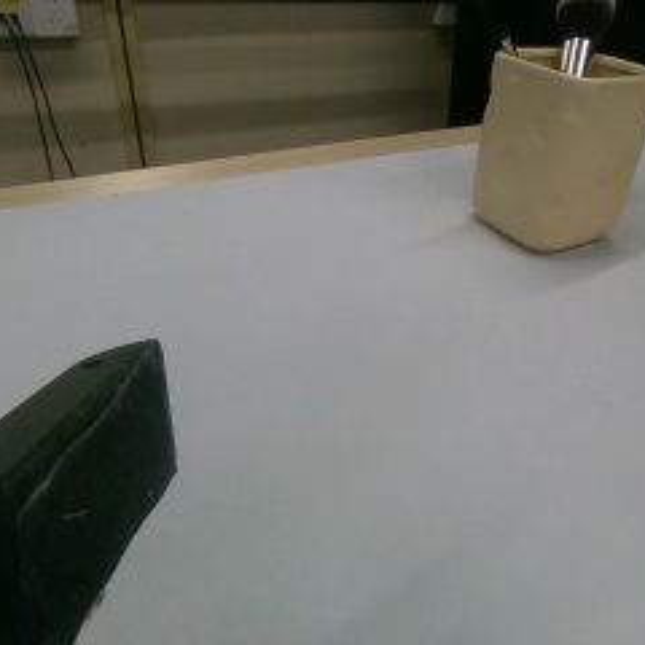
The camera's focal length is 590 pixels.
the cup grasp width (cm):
10.0
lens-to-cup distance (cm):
32.7
